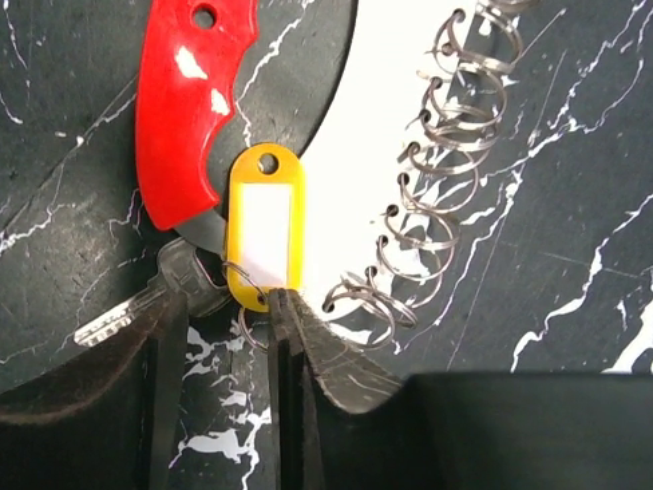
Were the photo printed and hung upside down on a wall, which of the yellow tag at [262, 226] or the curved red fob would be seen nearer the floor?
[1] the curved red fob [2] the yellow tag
[1] the curved red fob
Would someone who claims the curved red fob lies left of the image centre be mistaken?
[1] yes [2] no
[2] no
